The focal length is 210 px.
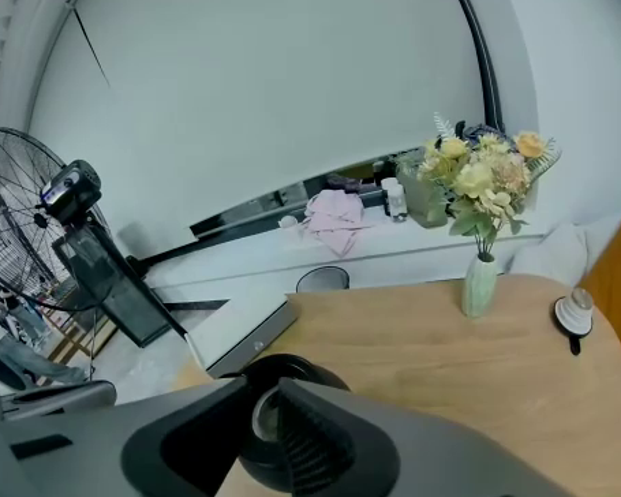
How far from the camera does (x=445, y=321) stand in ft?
1.127

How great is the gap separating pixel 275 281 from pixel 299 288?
0.485 ft

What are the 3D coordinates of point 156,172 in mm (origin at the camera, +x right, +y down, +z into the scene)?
(-853, -477, 975)

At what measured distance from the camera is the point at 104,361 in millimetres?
1092

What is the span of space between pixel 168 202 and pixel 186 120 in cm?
50.1

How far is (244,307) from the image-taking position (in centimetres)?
44.7

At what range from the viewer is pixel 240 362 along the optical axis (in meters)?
0.369

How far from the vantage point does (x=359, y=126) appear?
2.616 feet

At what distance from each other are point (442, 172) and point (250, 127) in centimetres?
81.6

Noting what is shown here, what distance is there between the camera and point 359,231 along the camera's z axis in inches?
34.16

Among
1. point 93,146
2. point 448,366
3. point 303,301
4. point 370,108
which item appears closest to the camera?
point 448,366

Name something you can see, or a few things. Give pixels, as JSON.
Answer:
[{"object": "teapot", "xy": [306, 370]}]

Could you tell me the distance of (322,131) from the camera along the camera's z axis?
0.824 metres

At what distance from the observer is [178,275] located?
1.192m

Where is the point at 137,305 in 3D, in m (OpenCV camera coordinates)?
(-1.228, 0.368, 1.109)

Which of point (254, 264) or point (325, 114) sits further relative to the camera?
point (254, 264)

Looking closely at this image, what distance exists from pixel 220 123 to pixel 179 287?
3.431ft

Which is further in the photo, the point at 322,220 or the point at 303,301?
the point at 322,220
